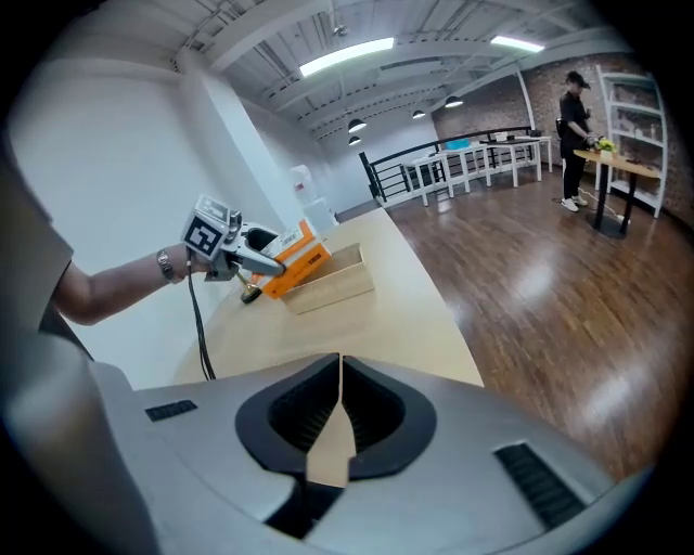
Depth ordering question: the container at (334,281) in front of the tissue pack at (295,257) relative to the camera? Nope
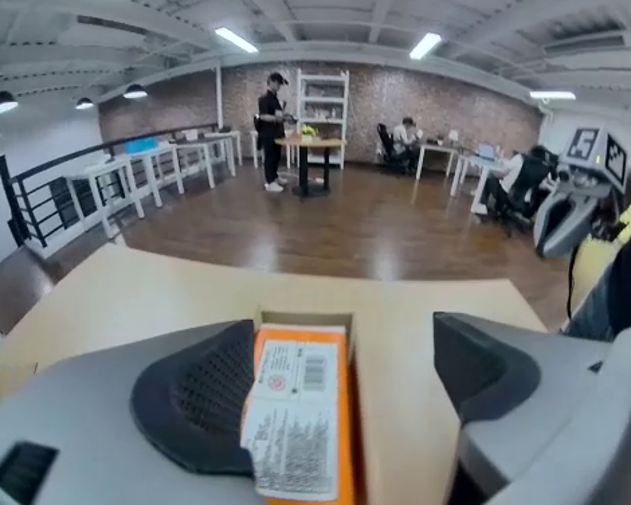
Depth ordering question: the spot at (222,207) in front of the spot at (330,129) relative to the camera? Yep
